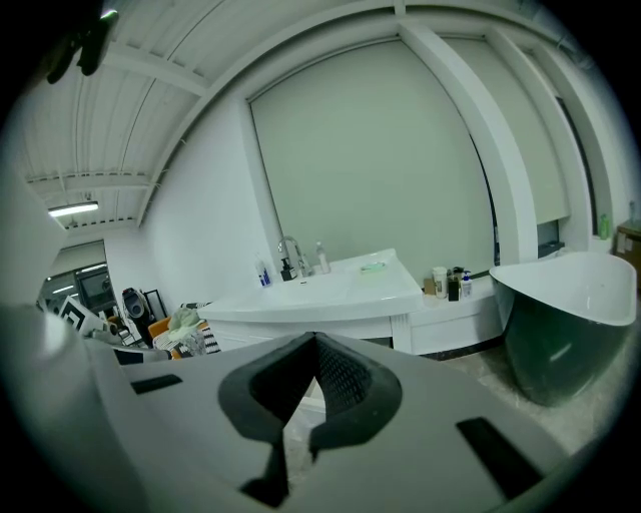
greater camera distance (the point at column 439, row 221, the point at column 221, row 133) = point at column 221, row 133
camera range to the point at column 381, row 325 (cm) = 38
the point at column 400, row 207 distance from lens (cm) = 87
